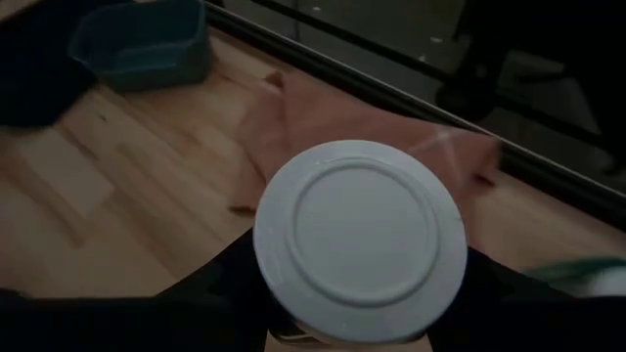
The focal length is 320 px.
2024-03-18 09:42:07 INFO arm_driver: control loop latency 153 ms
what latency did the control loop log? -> 153 ms
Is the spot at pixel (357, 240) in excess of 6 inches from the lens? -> nope
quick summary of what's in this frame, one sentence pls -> A round white disc with a raised ring sits in front of a wrist camera, over a wooden table with a reddish cloth and a teal container, in dim light.
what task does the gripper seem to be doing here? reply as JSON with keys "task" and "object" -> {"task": "holding or moving an object", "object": "round white plate-like disc"}
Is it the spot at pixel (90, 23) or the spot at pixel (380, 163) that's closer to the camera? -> spot at pixel (380, 163)
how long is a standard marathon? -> About 42.2 km
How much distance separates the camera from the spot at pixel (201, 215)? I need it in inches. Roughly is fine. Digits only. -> 13
